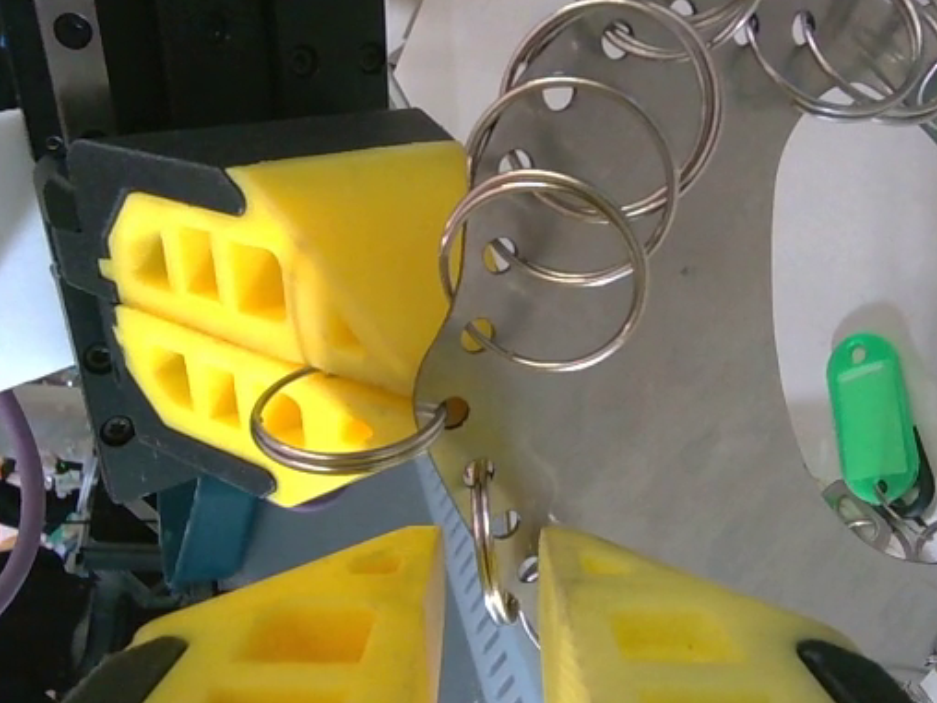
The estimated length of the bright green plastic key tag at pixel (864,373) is 47 millimetres.
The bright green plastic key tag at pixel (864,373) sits 202 millimetres from the camera.
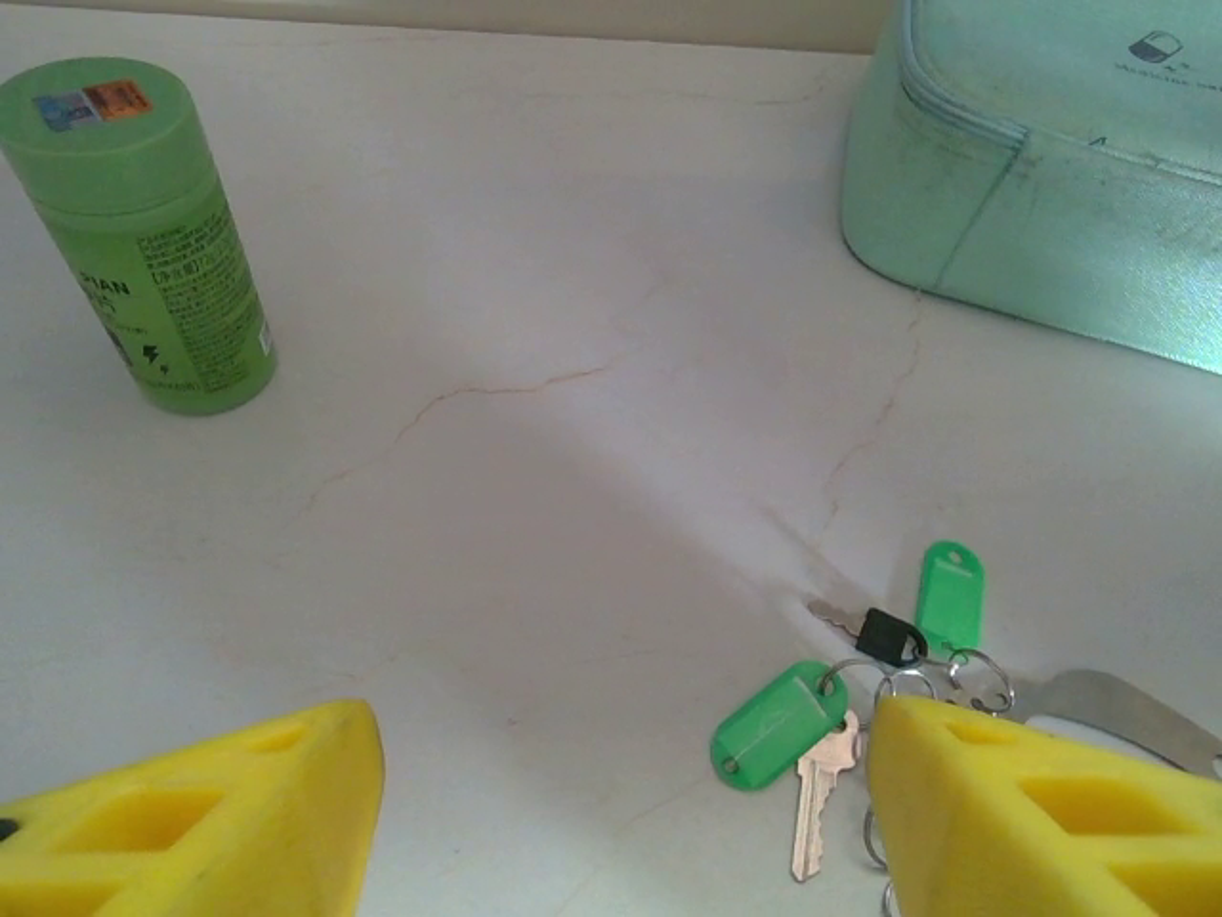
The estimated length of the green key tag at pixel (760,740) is 49 millimetres.
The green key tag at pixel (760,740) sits 223 millimetres from the camera.
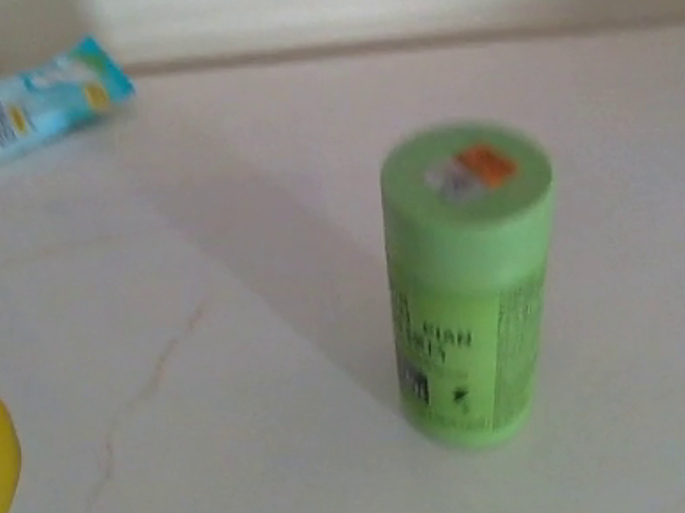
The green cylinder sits 191 millimetres from the camera.
